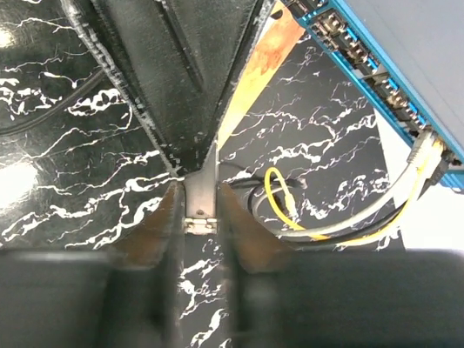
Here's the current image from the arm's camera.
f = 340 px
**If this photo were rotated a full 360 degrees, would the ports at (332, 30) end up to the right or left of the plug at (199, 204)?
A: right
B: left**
A

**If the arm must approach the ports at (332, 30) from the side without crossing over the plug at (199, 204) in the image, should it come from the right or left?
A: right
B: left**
A

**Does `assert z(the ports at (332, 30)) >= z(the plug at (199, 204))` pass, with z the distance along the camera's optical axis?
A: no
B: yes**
B

